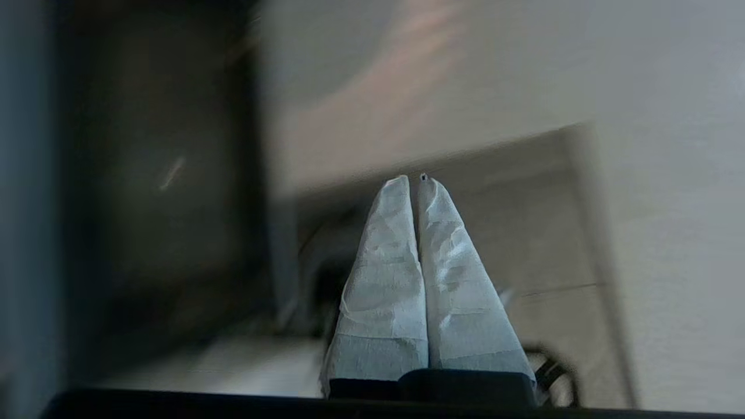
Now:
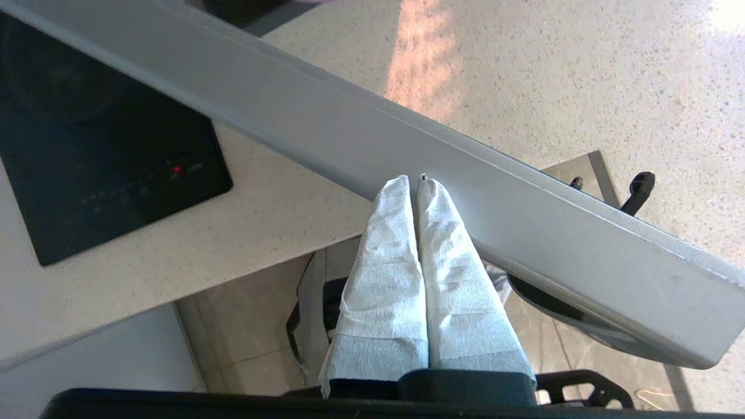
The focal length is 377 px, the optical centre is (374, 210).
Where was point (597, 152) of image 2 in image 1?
[565, 131]
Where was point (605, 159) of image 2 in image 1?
[572, 139]
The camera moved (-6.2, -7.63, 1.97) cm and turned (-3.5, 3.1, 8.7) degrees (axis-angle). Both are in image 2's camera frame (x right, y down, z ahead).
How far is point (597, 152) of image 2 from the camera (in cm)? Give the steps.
Match in image 1: (565, 131)
Lens distortion: small
Without the rotation = (565, 131) rotated by (3.5, -3.1, -8.7) degrees = (527, 83)
Disparity in x = 527 - 597 = -70 px
Pixels from centre = 527 - 374 = 153 px
Depth = (focal length · move right - pixels from centre · move ahead) / disparity = (377 · (-6.2) - 153 · 1.97) / (-70) = (-2337.4 - 301.41) / (-70) = -2638.81 / (-70) = 37.7 cm
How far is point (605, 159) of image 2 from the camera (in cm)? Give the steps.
Match in image 1: (572, 139)
Lens distortion: small
Without the rotation = (572, 139) rotated by (3.5, -3.1, -8.7) degrees = (535, 90)
Disparity in x = 535 - 605 = -70 px
Pixels from centre = 535 - 374 = 161 px
Depth = (focal length · move right - pixels from centre · move ahead) / disparity = (377 · (-6.2) - 161 · 1.97) / (-70) = (-2337.4 - 317.17) / (-70) = -2654.57 / (-70) = 37.9 cm
